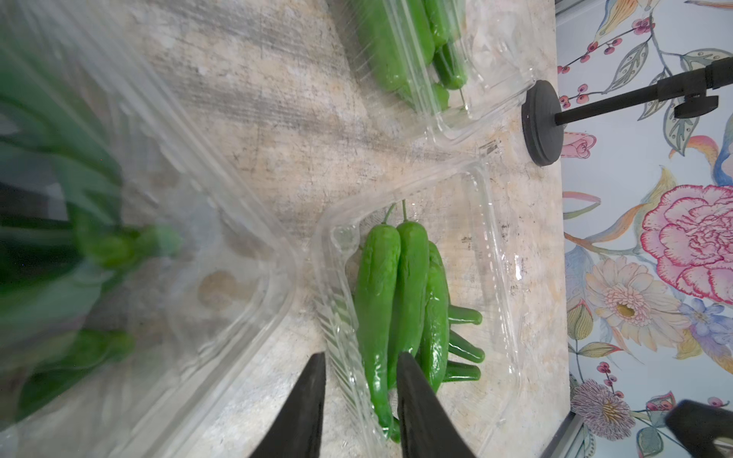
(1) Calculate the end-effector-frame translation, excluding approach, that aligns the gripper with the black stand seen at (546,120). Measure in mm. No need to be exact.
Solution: 248mm to the right, 49mm up.
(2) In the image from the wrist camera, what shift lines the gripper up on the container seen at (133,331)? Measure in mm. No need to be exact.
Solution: 92mm to the left, 5mm up.
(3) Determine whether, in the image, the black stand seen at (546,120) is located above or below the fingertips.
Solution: Above.
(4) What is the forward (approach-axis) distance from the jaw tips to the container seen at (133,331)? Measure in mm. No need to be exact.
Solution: About 12mm.
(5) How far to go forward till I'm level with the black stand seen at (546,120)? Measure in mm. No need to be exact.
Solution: About 307mm.
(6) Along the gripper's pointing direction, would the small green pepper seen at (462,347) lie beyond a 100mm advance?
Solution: No.
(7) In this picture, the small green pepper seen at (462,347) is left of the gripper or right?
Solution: Right.
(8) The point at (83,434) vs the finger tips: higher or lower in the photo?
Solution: Lower.
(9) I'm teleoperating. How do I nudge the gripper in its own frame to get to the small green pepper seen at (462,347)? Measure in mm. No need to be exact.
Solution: 66mm to the right, 58mm down, 55mm forward.
